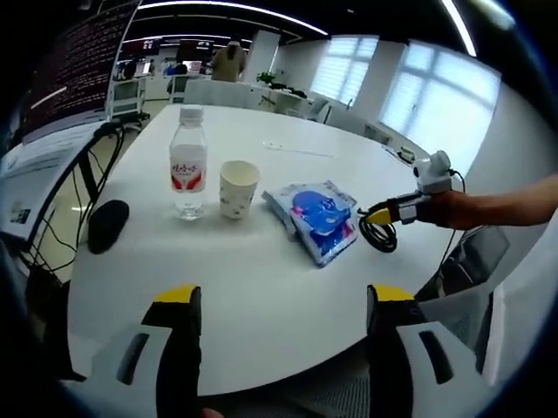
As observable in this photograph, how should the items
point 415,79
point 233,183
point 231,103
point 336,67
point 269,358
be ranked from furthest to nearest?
point 336,67
point 415,79
point 231,103
point 233,183
point 269,358

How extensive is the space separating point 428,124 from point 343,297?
9.500ft

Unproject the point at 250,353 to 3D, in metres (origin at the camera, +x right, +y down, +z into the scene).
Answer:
(-0.037, 0.159, 0.154)

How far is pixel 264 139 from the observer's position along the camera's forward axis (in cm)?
63.4

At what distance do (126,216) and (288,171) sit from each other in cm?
39.7

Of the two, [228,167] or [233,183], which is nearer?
[233,183]

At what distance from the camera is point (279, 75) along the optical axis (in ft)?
16.898

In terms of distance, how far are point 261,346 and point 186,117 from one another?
278 mm

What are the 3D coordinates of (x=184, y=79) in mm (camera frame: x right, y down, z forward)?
(-1346, -1729, 1759)

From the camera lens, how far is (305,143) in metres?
0.739

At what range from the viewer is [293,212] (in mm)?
311

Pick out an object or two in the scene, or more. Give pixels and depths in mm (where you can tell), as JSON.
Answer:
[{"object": "round white table", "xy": [261, 288], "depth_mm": 223}, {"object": "clear water bottle", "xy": [187, 165]}, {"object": "paper cup", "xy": [238, 188], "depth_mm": 250}, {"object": "coiled black cable", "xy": [377, 232]}, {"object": "black mouse", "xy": [106, 223]}]

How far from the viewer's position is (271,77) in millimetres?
2958

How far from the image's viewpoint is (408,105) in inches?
81.00

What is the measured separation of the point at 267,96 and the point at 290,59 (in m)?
2.427

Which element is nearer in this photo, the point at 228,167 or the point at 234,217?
the point at 228,167

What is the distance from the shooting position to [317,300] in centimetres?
23.0

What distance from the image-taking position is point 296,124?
97.7 cm
